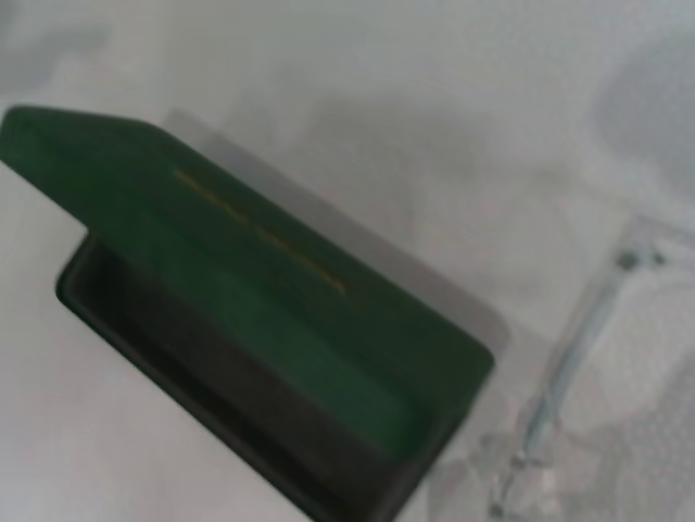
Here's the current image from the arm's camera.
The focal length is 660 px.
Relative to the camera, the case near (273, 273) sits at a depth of 18.6 cm.
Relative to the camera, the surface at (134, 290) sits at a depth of 26.7 cm.
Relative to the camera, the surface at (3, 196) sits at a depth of 30.4 cm.
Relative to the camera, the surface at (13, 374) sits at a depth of 28.9 cm.
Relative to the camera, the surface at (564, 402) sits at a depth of 21.3 cm.
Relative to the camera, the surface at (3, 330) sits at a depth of 29.4 cm.
